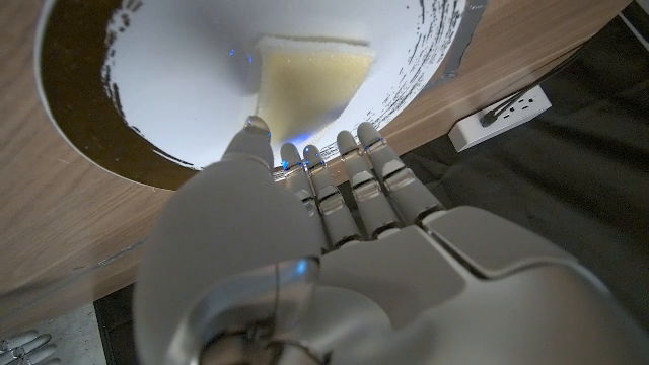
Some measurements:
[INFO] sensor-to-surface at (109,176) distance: 7.2 inches
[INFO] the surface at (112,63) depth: 4.0 inches
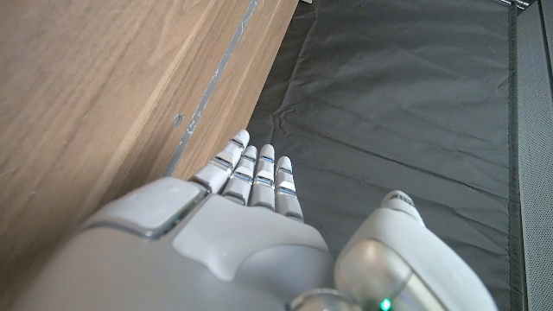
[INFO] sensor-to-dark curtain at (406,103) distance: 25.2 inches
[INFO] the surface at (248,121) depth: 21.4 inches
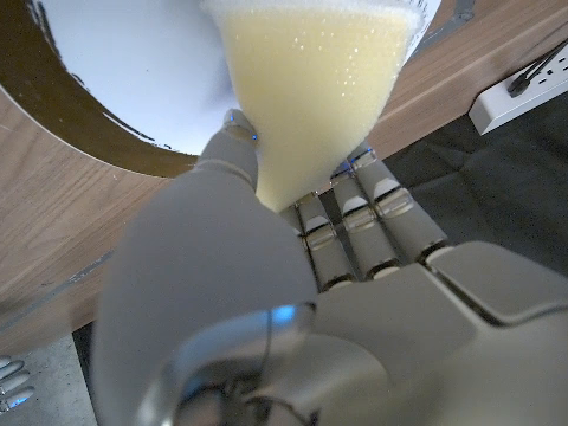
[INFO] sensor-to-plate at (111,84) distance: 6.4 inches
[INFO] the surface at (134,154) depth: 8.3 inches
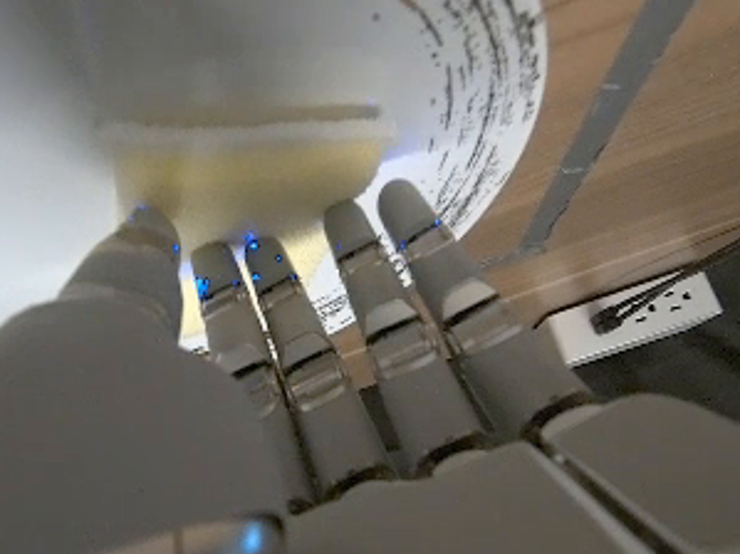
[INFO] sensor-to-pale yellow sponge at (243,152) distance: 5.6 inches
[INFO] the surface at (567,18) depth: 6.7 inches
